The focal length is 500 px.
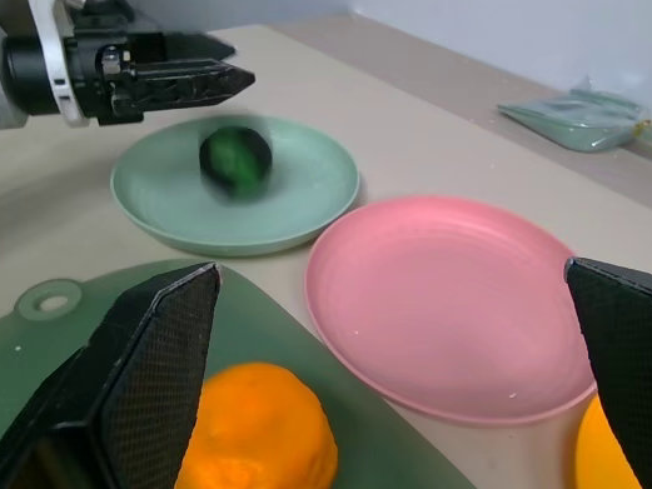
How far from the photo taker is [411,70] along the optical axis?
0.662 meters

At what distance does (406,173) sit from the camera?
1.470ft

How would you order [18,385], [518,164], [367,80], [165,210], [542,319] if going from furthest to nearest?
[367,80] → [518,164] → [165,210] → [542,319] → [18,385]

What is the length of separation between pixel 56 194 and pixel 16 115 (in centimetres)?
9.4

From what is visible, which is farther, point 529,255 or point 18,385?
point 529,255

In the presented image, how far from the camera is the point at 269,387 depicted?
202mm

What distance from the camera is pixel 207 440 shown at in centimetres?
18.5

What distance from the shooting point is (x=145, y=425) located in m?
0.067

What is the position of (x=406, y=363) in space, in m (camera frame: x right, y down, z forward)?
(0.046, 0.067, 0.278)

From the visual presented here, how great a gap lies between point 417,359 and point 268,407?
0.114 meters

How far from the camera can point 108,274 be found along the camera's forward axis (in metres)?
0.328

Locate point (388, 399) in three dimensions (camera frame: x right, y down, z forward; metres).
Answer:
(0.032, 0.080, 0.252)

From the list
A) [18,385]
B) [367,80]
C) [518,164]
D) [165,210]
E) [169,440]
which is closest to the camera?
[169,440]

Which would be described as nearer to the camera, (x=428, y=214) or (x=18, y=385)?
(x=18, y=385)

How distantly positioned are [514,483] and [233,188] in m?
0.270

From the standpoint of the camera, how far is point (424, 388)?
26.3cm

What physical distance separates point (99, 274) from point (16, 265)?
0.185 feet

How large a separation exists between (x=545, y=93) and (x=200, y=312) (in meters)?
0.653

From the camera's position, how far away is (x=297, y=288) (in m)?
0.327

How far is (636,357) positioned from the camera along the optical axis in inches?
2.91

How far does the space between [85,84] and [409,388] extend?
264 mm

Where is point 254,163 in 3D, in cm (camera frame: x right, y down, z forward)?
(-5.4, -6.2, 38.1)

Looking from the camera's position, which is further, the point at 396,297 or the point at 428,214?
the point at 428,214
